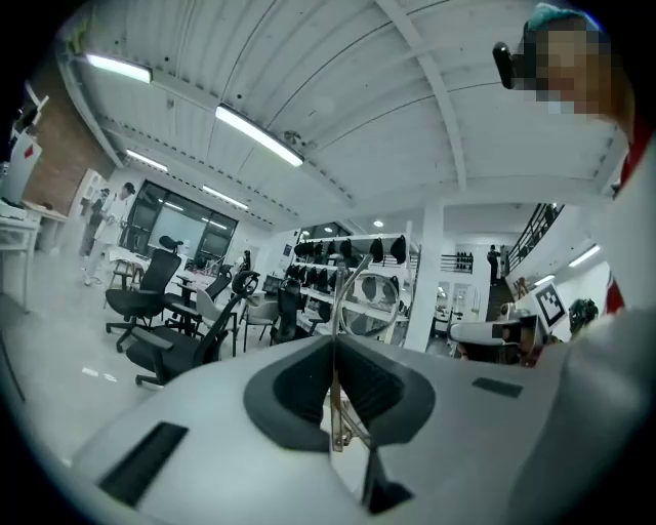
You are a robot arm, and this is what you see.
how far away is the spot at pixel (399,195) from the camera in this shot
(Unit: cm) 226.4 centimeters
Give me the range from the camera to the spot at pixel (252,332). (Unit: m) 2.497 meters
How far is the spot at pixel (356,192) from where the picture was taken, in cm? 264.4 centimeters
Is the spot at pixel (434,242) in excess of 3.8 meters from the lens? no
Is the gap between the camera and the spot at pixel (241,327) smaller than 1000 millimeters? no
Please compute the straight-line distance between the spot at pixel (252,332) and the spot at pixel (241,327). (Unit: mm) 265 millimeters
